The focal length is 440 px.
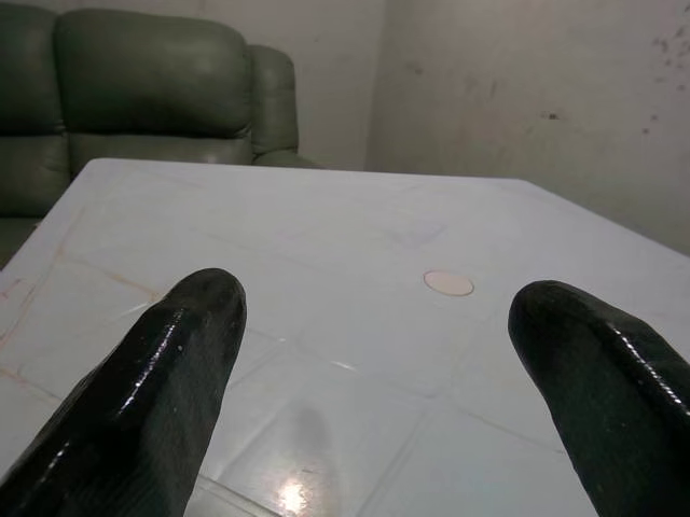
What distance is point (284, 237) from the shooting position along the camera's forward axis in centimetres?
47.6

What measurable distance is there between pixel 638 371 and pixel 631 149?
2.976 feet

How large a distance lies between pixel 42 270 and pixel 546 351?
1.302 feet

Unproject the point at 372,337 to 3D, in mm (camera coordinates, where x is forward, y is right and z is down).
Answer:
(333, 18, 62)

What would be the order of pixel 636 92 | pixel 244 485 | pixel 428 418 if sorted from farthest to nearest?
1. pixel 636 92
2. pixel 428 418
3. pixel 244 485

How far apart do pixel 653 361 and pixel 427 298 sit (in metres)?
0.333

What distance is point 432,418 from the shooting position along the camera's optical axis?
266mm

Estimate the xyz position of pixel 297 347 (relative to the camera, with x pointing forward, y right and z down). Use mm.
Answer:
(310, -37, 65)

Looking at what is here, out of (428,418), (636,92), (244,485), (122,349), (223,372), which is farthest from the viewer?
(636,92)

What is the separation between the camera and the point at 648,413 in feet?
0.203

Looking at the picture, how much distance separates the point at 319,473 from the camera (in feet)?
0.727

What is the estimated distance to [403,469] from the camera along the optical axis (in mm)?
231

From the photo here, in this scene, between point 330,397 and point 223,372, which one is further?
point 330,397

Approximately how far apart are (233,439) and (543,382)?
0.191 meters

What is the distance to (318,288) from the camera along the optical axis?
38.9cm

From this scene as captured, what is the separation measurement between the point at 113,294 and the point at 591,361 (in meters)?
0.348

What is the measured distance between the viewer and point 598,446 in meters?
0.073

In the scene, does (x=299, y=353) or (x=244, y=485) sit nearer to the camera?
(x=244, y=485)

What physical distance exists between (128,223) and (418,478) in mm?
388

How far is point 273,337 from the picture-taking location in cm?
31.5

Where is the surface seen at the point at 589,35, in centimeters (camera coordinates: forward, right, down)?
(83.1, 46.3, -42.6)

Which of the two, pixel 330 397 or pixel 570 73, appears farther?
pixel 570 73

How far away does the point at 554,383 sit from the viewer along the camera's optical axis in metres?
0.086
